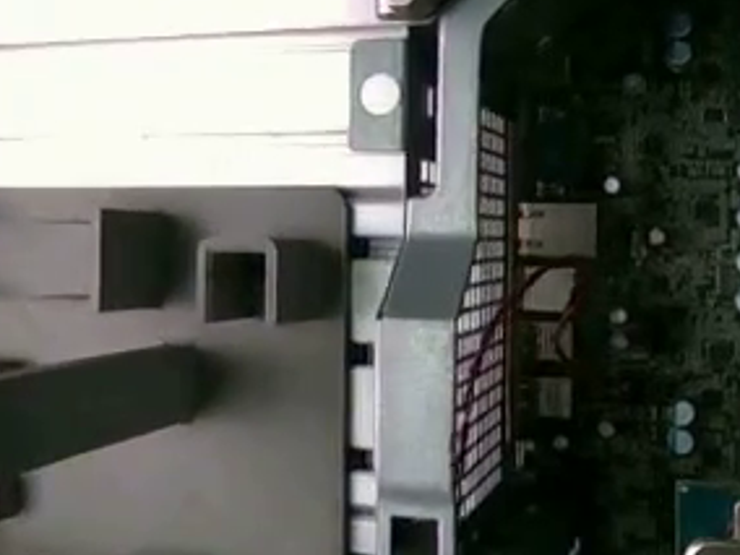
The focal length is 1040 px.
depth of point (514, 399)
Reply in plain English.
About 29.0 centimeters from the camera.
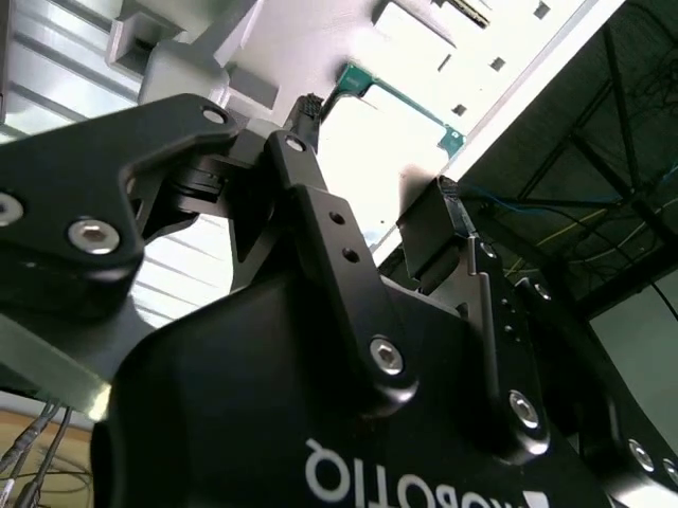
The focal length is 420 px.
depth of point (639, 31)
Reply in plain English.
About 104.7 centimeters from the camera.
